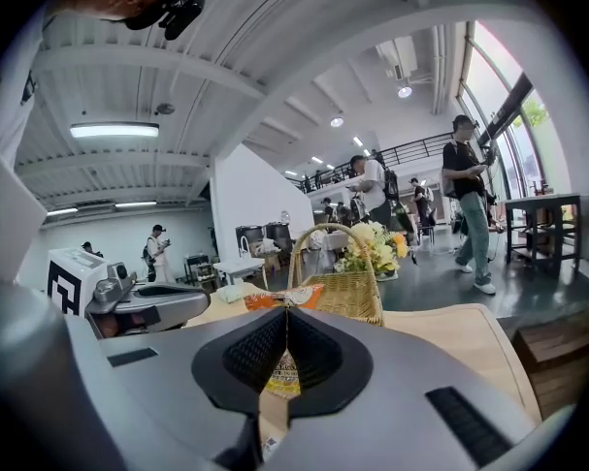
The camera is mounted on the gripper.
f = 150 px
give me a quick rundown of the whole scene A grey gripper with black textured fingers is holding a colourful packet over a light tabletop, with a wicker basket and yellow and white flowers just beyond. Several people are standing around the big white room behind, and there are tall windows on the right.
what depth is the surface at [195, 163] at About 2.28 metres.
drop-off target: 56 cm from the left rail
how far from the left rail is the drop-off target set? The drop-off target is set at 56 cm from the left rail.
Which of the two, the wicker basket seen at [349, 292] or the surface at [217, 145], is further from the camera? The surface at [217, 145].
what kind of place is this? A large, white-walled indoor hall
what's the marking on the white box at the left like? It's a bold black and white pattern of square, blocky shapes, like a fiducial tag.
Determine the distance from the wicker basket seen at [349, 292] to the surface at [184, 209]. About 5.31 metres.
